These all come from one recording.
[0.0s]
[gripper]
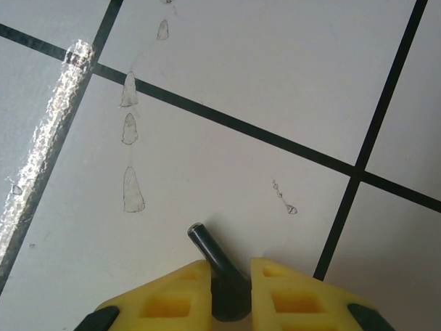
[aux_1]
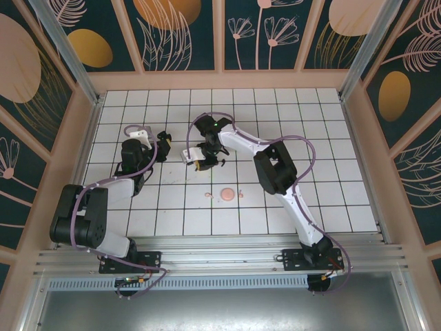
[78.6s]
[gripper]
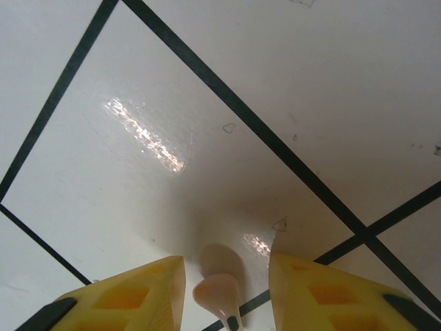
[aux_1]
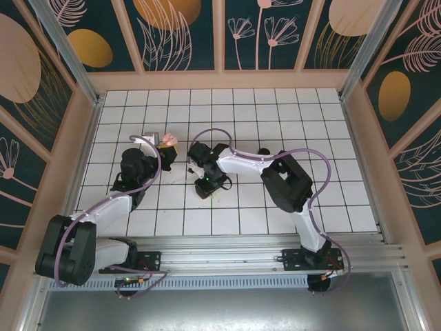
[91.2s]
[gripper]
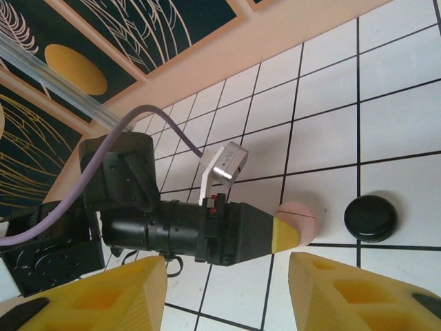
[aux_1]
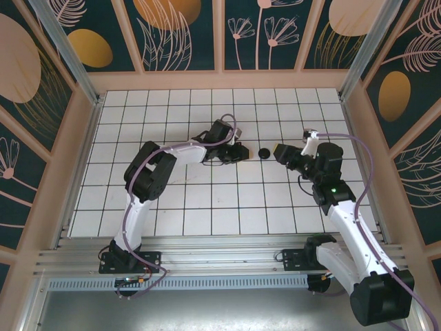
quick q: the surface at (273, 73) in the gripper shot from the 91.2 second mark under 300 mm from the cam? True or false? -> false
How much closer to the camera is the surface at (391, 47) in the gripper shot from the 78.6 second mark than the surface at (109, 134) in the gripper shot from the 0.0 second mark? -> 33 mm
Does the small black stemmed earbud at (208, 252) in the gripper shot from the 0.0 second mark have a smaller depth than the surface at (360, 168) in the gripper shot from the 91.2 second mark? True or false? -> true
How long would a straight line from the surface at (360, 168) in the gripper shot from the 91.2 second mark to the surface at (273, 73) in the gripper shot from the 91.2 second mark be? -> 294 mm
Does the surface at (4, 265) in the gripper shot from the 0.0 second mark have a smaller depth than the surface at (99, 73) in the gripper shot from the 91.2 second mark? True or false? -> true
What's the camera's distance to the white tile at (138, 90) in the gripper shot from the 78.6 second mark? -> 82 mm
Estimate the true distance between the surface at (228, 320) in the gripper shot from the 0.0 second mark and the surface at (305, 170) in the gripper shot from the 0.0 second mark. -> 56 mm
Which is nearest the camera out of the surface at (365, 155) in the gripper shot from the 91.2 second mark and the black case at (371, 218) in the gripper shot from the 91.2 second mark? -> the black case at (371, 218) in the gripper shot from the 91.2 second mark
